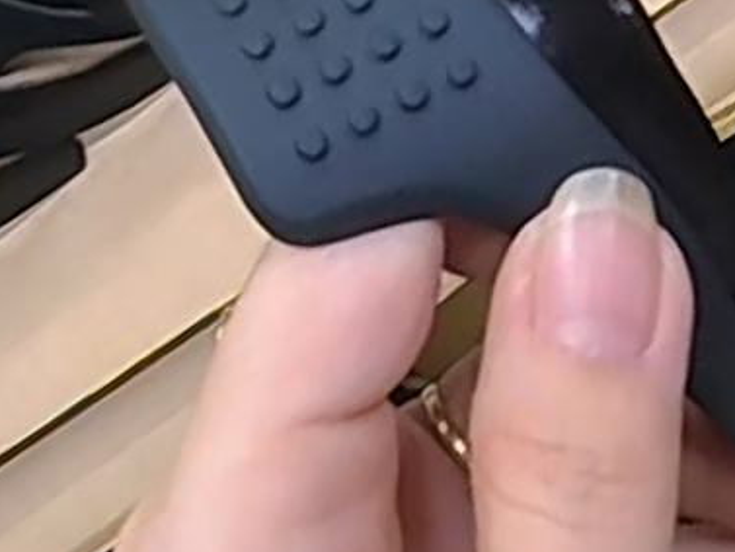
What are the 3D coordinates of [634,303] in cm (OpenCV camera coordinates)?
(2.6, 0.3, 13.3)

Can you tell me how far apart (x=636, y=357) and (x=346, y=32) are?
4.3 cm

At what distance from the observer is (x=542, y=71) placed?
13.6 cm

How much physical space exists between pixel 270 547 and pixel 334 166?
3.6 centimetres

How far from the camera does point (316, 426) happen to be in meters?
0.13

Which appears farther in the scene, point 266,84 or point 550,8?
point 550,8

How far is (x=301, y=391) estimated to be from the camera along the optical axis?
5.17 inches

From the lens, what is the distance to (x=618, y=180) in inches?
5.22

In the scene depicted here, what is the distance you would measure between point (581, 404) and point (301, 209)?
3.3cm

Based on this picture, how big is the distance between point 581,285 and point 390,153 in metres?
0.02

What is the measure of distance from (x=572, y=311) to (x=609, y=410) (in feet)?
0.03

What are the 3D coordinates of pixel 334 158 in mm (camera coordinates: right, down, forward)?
(-3, -11, 130)

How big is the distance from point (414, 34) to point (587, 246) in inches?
1.07

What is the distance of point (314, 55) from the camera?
0.430 ft

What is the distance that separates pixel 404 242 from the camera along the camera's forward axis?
136 millimetres

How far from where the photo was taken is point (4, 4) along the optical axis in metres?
0.28

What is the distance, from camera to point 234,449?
5.14 inches

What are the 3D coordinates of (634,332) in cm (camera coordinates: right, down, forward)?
(2.6, 0.5, 13.2)

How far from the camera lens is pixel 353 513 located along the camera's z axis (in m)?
0.13
